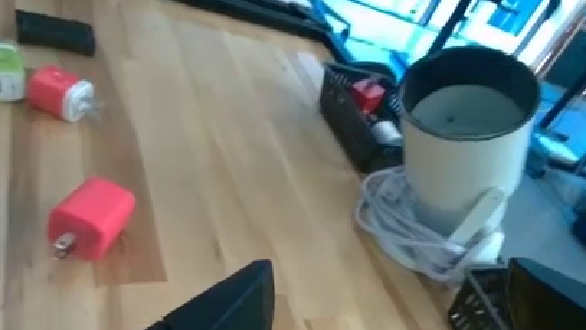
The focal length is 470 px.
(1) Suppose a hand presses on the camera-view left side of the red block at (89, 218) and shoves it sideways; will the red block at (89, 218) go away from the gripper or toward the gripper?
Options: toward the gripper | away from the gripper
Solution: toward the gripper
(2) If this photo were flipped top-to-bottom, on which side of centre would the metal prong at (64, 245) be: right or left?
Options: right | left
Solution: left
